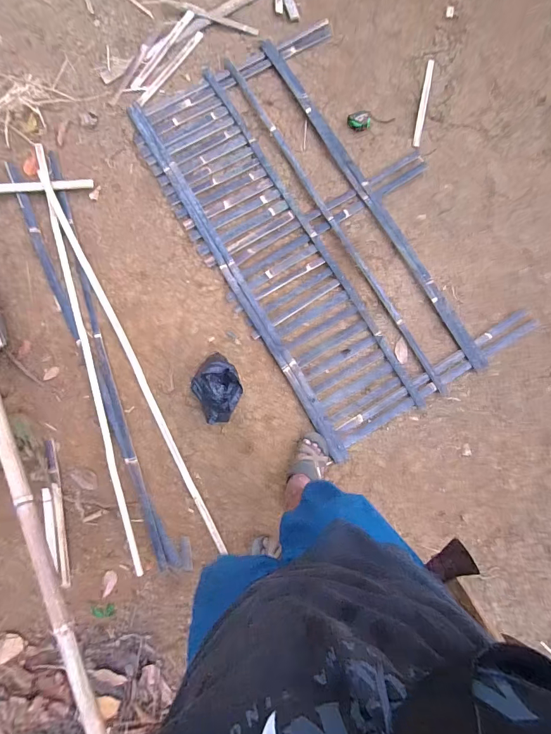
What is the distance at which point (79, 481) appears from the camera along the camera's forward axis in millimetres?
1223

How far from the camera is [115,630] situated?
1.197 meters

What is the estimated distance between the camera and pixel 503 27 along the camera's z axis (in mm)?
1538

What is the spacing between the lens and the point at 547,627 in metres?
1.123

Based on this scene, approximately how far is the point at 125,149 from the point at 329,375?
1137 millimetres

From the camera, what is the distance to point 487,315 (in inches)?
51.30

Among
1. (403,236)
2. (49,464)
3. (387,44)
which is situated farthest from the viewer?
(387,44)

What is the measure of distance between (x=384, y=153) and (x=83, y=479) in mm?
1607

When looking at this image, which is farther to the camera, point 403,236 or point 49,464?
point 403,236

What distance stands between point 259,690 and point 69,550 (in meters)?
1.247

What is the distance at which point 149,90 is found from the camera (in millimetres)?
1396

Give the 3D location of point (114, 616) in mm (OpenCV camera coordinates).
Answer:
(-528, 822, 1204)

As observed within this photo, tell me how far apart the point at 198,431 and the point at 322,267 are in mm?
729

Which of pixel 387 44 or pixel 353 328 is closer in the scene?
pixel 353 328

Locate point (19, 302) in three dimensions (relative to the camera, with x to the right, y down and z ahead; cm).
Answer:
(-87.3, -21.9, 124.9)

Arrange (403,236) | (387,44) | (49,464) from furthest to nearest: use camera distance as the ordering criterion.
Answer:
(387,44) > (403,236) > (49,464)

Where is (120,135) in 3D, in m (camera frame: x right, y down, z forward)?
(-0.584, -0.872, 1.374)

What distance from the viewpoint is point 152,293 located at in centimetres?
130.6

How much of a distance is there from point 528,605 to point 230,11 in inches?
93.28

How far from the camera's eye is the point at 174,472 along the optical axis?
47.82 inches

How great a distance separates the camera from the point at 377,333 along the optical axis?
1.283 metres

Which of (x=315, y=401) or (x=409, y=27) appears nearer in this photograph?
(x=315, y=401)

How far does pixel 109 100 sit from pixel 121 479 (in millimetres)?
1390
